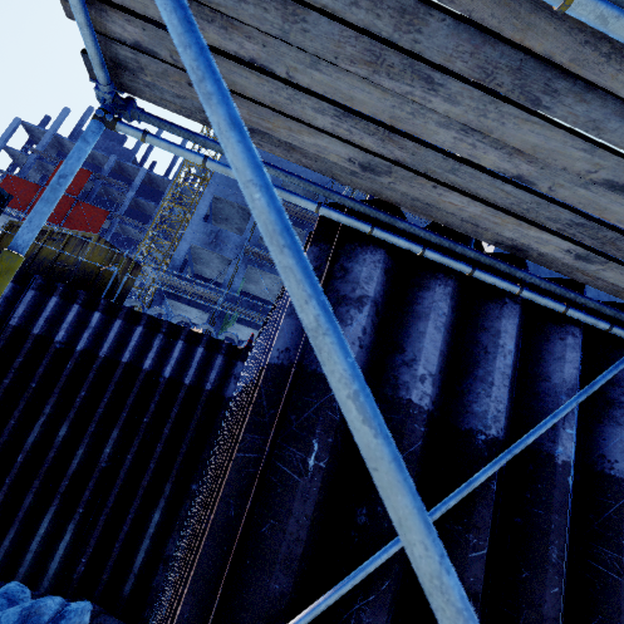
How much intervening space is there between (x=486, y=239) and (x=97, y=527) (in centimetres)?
968

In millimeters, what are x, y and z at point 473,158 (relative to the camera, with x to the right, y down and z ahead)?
(773, -731, 1845)

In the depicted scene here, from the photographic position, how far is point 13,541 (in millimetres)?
8431

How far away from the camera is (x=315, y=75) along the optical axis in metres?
1.68

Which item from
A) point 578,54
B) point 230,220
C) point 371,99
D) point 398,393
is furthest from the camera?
point 230,220

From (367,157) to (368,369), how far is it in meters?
1.23

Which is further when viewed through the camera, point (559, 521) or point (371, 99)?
point (559, 521)

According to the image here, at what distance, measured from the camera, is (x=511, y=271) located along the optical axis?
2565 millimetres

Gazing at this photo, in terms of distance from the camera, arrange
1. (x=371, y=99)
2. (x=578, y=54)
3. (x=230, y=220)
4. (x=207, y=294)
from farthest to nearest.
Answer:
(x=230, y=220)
(x=207, y=294)
(x=371, y=99)
(x=578, y=54)

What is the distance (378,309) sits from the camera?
2520 millimetres

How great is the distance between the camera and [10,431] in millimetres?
8782

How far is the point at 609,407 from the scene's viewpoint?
2.71 metres

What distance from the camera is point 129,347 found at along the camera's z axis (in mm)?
9618

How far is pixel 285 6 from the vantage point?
143cm

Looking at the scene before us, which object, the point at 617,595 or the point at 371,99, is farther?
the point at 617,595

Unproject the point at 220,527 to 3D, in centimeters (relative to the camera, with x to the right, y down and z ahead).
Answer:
(-49, 116, 226)

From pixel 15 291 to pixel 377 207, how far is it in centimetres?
994

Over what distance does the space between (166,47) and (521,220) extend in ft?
6.45

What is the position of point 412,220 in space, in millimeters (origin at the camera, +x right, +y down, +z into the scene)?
(7905, -7231, 30855)

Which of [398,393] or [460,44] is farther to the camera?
[398,393]

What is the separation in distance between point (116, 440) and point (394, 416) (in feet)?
28.2

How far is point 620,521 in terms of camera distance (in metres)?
2.48

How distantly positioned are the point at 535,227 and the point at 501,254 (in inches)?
26.6
